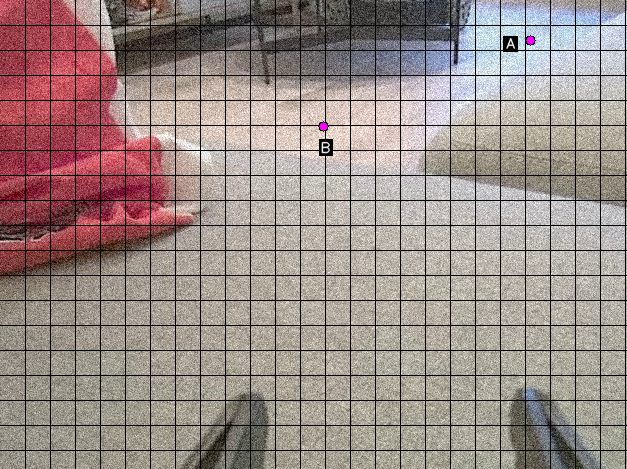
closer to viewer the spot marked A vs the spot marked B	spot marked B
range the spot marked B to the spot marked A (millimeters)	1330
